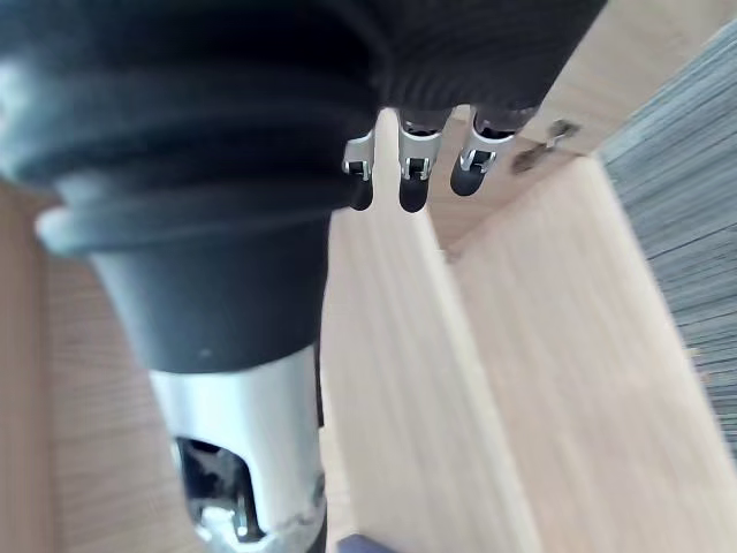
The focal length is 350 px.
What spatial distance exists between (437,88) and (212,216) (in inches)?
2.17

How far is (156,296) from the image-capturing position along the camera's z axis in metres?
0.056

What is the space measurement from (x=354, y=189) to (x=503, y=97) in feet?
0.153

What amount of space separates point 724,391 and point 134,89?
2.472 feet

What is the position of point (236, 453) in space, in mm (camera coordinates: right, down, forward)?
(-21, 29, 62)

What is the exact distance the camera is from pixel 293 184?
0.180ft

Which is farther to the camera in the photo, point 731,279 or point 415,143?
point 731,279

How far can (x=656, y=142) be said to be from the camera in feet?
1.835

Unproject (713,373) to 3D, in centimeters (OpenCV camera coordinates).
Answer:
(53.7, 12.7, 51.2)

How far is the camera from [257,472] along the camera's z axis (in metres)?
0.062

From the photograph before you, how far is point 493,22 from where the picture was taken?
6.3 cm

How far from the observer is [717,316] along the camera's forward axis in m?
0.507

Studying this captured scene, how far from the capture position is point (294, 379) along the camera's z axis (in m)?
0.064

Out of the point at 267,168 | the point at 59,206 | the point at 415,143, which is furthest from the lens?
the point at 59,206

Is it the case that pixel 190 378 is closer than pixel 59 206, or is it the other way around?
pixel 190 378

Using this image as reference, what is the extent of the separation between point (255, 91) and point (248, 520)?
7.1cm

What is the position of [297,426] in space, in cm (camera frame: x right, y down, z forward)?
(-1.1, 2.6, 6.6)

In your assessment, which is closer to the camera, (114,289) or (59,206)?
(114,289)

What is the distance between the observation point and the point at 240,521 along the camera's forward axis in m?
0.063

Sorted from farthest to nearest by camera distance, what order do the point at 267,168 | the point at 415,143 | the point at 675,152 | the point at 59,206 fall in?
the point at 675,152
the point at 59,206
the point at 415,143
the point at 267,168

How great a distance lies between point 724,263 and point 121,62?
0.731m

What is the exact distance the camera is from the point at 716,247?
0.506 m

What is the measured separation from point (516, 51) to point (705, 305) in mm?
676
